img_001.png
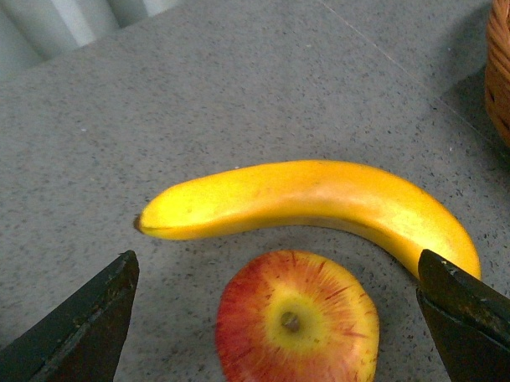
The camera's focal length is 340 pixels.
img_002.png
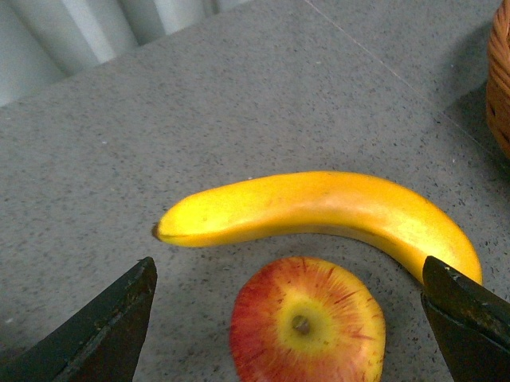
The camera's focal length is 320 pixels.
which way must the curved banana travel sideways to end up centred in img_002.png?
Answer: left
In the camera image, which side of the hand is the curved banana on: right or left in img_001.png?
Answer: right
